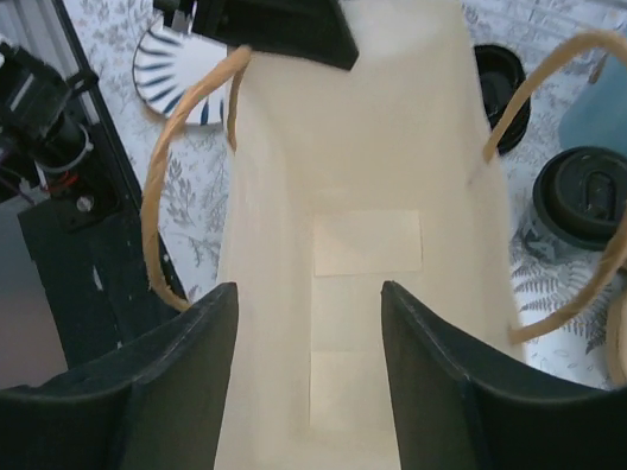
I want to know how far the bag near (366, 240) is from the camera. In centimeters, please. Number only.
43.6
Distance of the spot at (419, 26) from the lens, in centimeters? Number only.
23.7
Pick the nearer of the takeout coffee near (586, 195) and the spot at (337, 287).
takeout coffee near (586, 195)
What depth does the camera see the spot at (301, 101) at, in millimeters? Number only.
273
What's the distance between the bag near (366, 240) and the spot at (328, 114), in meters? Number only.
0.174
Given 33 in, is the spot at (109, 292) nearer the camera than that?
yes
